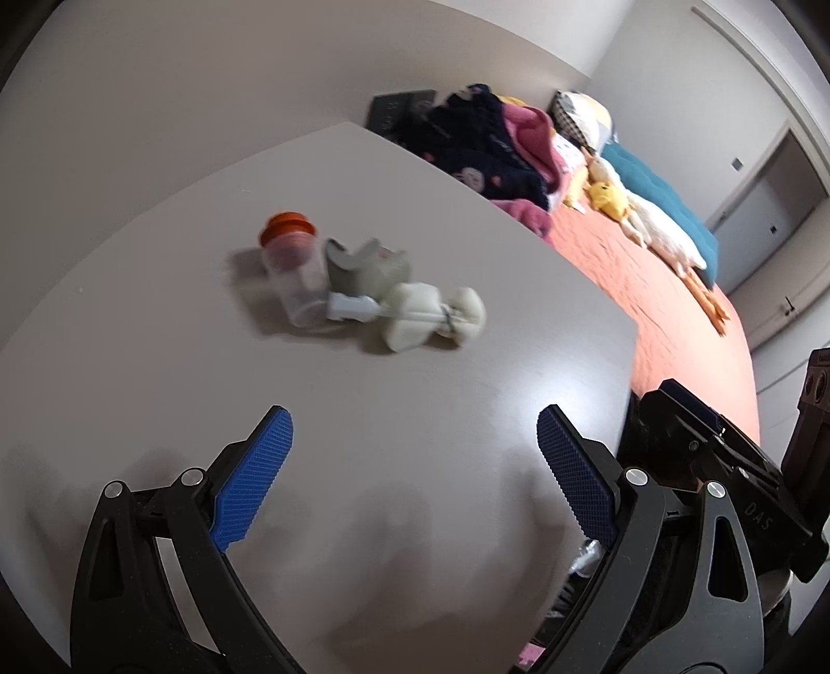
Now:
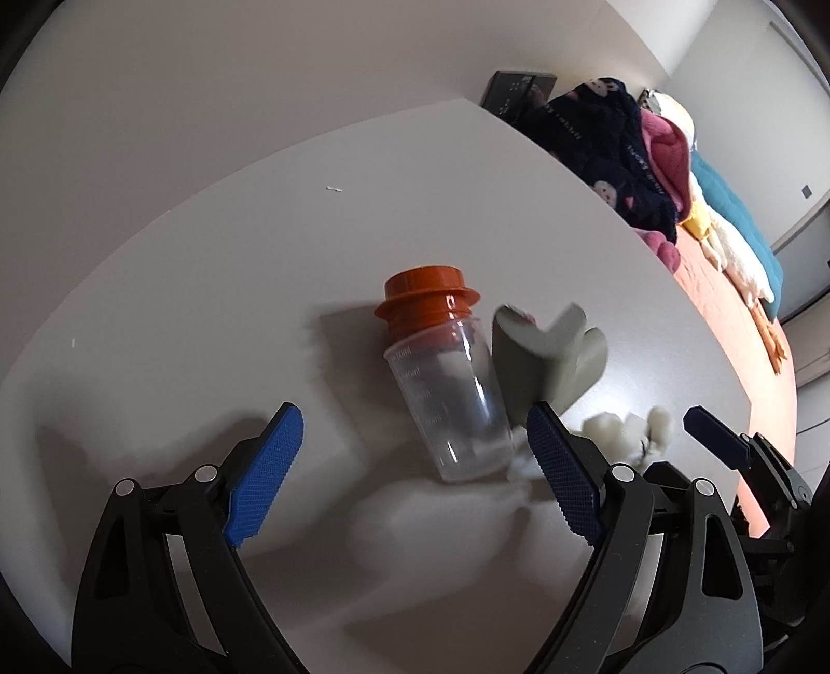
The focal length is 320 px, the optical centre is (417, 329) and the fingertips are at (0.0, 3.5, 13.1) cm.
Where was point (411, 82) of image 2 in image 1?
[301, 117]
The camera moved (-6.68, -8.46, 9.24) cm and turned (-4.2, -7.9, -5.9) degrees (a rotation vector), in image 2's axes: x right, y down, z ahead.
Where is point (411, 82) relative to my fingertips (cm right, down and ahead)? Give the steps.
Same point in image 1: (301, 117)
Lens distortion: too large to triangulate
Depth by eye ≈ 21.8 cm
Right of the camera ≈ -0.5 cm
Down from the camera ≈ -21.6 cm
From the fingertips = (right, down, depth) - fingertips = (-0.5, -21.6, 21.8) - (0.0, 3.5, 13.1) = (-0.5, -25.1, 8.7) cm
Between the fingers? no
